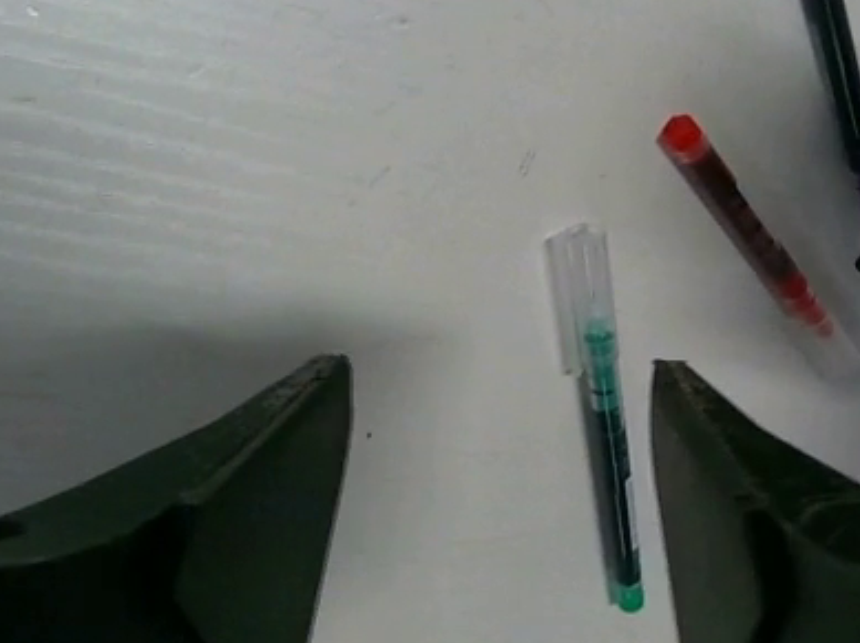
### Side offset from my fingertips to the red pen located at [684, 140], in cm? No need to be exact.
right by 5 centimeters

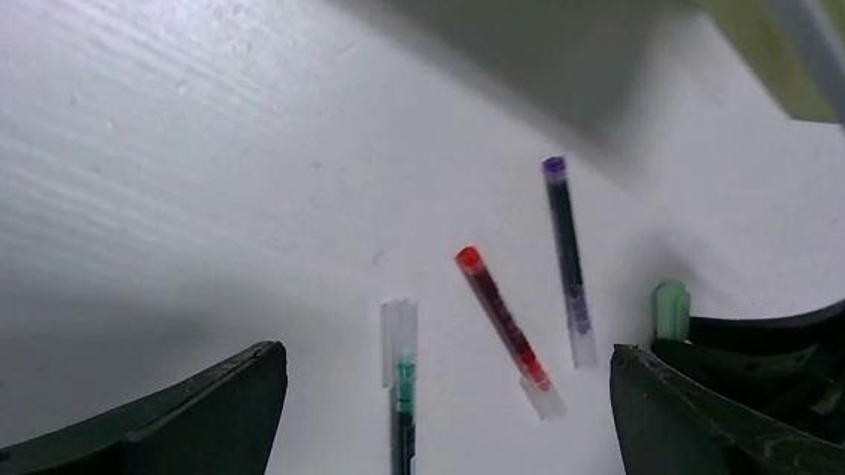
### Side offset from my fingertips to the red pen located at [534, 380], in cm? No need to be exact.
right by 4 centimeters

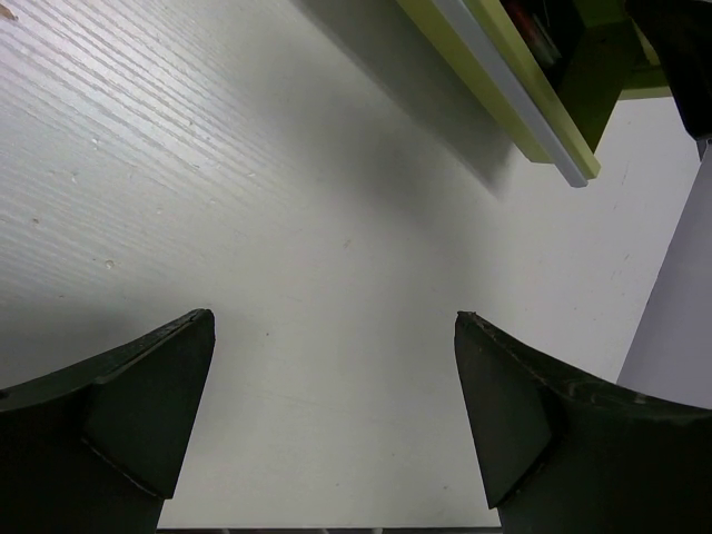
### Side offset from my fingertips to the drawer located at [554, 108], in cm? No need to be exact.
right by 13 centimeters

